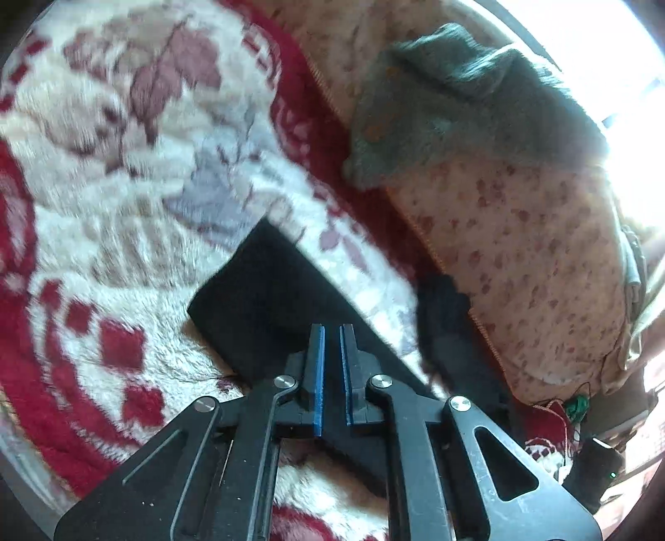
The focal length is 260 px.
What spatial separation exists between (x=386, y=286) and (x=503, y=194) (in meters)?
0.317

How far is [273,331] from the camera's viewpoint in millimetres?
141

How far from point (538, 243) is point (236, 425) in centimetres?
57.4

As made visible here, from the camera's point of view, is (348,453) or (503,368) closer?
(348,453)

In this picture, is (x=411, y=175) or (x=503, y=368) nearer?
(x=411, y=175)

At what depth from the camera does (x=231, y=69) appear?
20.2cm

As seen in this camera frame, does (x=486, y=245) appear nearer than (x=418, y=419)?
No

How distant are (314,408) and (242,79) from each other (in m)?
0.318

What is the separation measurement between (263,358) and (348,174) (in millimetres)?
299

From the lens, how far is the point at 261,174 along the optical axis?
0.861ft

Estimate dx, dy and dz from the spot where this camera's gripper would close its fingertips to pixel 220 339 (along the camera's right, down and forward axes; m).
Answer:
(-0.062, 0.003, 0.002)

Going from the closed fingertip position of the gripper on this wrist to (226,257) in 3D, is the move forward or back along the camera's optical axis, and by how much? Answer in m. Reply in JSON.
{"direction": "forward", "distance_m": 0.041}

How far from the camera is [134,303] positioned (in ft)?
0.373

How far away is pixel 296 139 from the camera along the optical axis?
0.325 meters

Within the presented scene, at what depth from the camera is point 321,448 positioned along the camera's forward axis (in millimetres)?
134

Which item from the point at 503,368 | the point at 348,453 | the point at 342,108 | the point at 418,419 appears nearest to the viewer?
the point at 418,419

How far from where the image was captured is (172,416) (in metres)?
0.097

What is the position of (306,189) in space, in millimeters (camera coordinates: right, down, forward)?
(-29, -103, 308)

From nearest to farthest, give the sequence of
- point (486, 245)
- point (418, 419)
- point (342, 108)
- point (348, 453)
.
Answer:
point (418, 419), point (348, 453), point (342, 108), point (486, 245)

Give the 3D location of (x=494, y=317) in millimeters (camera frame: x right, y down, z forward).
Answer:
(333, 91, 434)

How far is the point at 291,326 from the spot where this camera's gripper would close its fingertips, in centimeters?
2.6

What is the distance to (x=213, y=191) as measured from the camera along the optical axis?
0.198 meters

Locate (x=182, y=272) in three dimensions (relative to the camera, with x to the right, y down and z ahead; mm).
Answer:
(-93, 0, 143)

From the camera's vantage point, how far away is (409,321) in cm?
28.0

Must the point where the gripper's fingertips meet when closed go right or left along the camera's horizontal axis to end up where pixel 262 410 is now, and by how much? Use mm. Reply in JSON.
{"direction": "left", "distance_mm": 19}

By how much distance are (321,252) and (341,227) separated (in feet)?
0.227

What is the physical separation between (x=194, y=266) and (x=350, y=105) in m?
0.346
